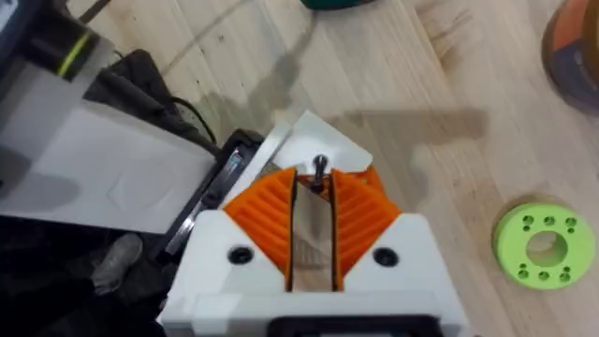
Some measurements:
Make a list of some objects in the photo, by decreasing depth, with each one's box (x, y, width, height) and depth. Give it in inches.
lime green ring: [493, 203, 102, 86], 13.2 in
lime green ring: [57, 32, 34, 46], 4.6 in

